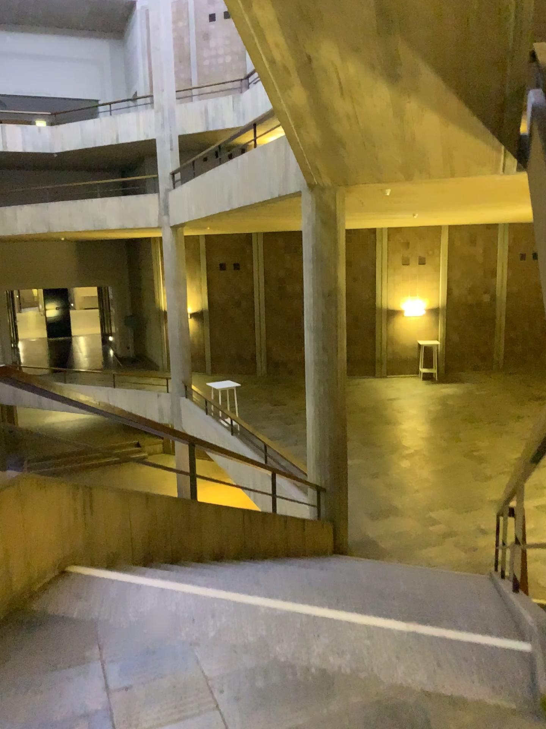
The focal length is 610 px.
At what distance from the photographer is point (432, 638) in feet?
7.03

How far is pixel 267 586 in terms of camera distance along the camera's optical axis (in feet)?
9.14

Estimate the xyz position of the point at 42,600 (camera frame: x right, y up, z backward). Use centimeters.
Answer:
(-92, -98, -244)

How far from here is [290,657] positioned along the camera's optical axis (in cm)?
205

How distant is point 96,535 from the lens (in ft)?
9.72

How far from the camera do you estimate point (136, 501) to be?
3338mm

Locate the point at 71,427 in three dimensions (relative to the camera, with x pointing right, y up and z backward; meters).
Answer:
(-0.97, -0.34, -2.91)

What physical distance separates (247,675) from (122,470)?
5.20ft

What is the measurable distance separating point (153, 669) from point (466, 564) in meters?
3.15

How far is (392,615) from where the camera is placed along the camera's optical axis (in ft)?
7.54

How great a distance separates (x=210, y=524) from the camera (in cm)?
425

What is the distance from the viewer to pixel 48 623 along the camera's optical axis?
229 centimetres

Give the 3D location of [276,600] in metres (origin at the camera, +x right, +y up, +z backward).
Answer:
(0.02, -0.97, -2.41)

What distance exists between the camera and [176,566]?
3225 mm
